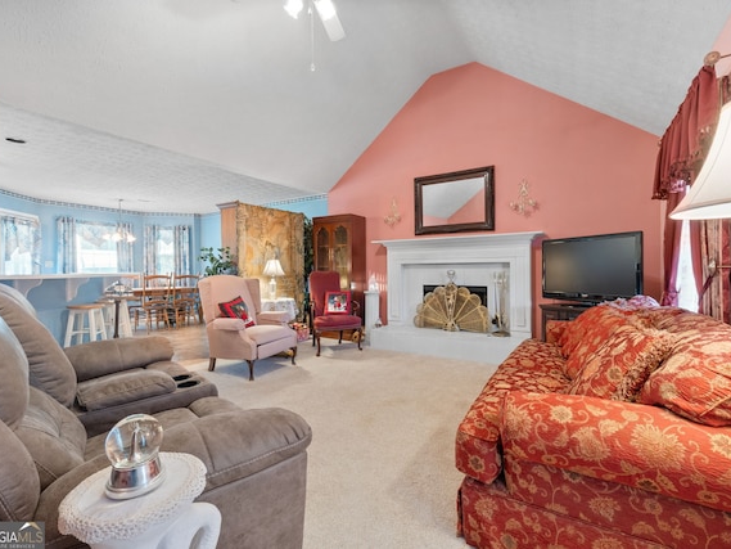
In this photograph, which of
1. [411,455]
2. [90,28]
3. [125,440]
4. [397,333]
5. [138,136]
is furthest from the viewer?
[397,333]

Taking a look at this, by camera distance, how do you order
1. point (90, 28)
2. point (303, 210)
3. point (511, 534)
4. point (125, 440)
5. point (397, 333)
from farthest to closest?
point (303, 210) → point (397, 333) → point (90, 28) → point (511, 534) → point (125, 440)

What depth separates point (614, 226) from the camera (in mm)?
3613

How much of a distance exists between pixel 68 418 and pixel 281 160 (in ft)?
13.3

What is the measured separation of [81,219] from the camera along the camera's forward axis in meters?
7.75

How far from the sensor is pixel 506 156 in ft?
13.8

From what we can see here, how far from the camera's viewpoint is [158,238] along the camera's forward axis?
8838mm

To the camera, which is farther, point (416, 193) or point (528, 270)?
point (416, 193)

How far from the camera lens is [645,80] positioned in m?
2.63

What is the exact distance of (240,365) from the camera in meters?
3.94

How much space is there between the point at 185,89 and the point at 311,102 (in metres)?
1.40

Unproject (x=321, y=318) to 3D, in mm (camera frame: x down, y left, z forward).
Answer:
(550, 542, 4414)

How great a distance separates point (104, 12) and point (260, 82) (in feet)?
4.43

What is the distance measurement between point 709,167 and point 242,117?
412 centimetres

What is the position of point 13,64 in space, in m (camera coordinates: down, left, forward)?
(-1.55, 2.60, 2.65)

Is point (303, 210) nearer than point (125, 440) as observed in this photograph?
No

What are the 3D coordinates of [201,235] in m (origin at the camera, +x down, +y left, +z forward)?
(-0.99, 4.22, 9.11)

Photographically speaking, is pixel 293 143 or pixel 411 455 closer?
pixel 411 455

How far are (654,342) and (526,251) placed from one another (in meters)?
2.86

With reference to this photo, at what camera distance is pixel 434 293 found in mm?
4700

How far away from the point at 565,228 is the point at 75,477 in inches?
171

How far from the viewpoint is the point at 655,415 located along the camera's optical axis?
1.03m

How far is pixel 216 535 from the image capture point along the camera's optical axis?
71 centimetres
